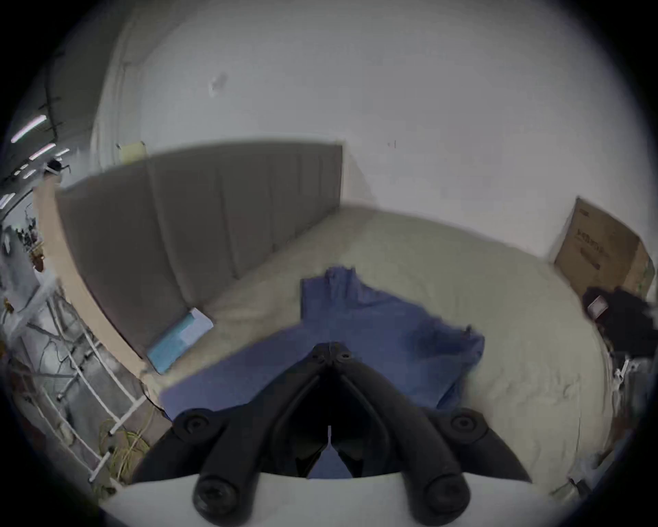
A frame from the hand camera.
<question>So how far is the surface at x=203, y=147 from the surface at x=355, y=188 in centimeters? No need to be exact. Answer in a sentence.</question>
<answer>The actual distance between the surface at x=203, y=147 and the surface at x=355, y=188 is close to 90 centimeters.</answer>
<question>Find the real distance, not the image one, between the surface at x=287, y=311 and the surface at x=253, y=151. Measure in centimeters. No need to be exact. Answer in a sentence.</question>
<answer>In the real scene, the surface at x=287, y=311 and the surface at x=253, y=151 are separated by 39 centimeters, point to point.</answer>
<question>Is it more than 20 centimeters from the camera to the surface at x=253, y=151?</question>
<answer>Yes</answer>
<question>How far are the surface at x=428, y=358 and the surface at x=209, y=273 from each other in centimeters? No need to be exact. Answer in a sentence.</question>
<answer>The actual distance between the surface at x=428, y=358 and the surface at x=209, y=273 is close to 48 centimeters.</answer>
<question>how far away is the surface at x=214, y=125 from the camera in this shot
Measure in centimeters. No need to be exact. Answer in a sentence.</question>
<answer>From the lens, the surface at x=214, y=125 is about 113 centimeters away.</answer>
